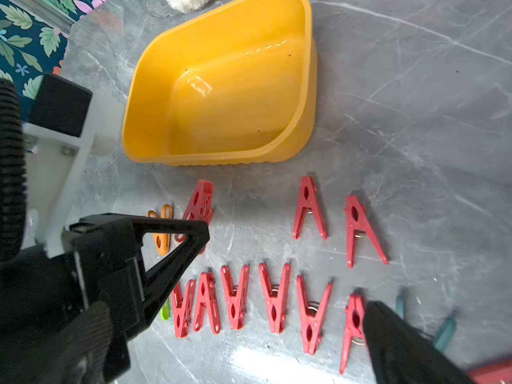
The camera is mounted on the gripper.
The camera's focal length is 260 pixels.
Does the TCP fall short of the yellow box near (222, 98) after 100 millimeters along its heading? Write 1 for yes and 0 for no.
1
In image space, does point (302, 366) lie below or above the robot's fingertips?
below
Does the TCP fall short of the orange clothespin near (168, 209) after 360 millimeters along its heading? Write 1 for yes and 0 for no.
0
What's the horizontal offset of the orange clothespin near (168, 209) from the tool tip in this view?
0.080 meters to the left
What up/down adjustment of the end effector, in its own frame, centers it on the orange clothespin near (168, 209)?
0.112 meters down
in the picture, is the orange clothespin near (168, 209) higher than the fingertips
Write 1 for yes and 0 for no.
1
